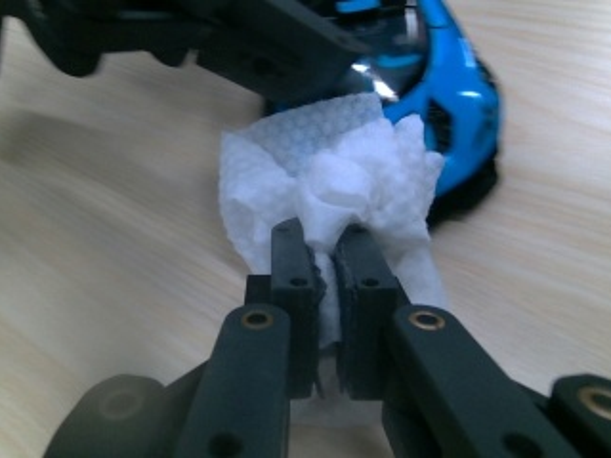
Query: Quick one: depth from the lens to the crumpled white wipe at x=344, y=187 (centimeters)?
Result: The crumpled white wipe at x=344, y=187 sits about 8.1 centimeters away.
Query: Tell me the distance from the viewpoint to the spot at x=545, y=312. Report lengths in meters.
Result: Approximately 0.110 meters.
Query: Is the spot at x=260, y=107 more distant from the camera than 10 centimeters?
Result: yes
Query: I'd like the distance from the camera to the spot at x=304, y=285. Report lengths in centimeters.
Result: Approximately 7.0 centimeters.
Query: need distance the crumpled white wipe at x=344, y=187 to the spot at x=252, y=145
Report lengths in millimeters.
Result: Straight line: 29 millimeters.
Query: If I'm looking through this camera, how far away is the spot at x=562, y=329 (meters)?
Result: Close to 0.108 meters.
